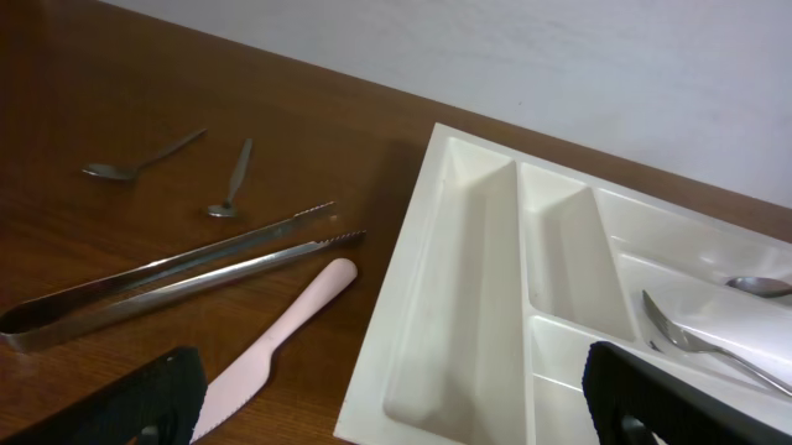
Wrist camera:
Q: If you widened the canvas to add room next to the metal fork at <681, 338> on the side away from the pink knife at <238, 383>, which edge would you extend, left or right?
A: right
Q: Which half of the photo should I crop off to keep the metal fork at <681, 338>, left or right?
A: left
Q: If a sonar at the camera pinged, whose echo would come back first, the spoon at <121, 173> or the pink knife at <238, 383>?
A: the pink knife
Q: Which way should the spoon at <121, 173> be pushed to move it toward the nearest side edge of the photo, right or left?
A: left
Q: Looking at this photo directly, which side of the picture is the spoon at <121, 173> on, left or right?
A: left
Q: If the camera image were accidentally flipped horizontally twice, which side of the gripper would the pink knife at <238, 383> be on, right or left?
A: left
